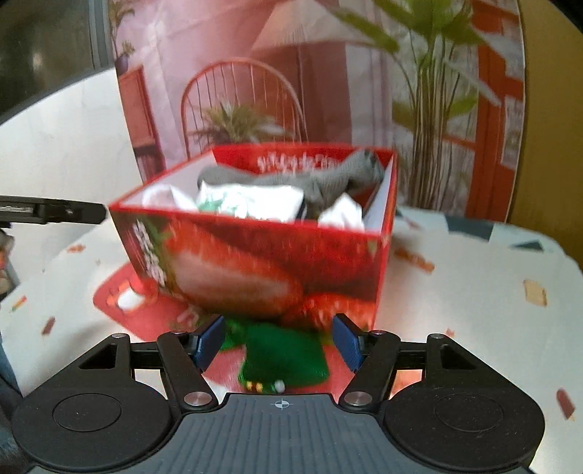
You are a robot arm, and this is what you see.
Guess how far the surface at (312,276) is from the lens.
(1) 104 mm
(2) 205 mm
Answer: (2)
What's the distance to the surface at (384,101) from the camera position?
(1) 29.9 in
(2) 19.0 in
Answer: (2)
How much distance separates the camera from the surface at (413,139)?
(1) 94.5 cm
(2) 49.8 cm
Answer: (2)
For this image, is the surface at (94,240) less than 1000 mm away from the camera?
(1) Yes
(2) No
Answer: (1)
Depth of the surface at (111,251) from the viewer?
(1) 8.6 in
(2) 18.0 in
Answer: (2)
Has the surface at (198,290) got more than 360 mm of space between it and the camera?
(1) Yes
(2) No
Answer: (2)
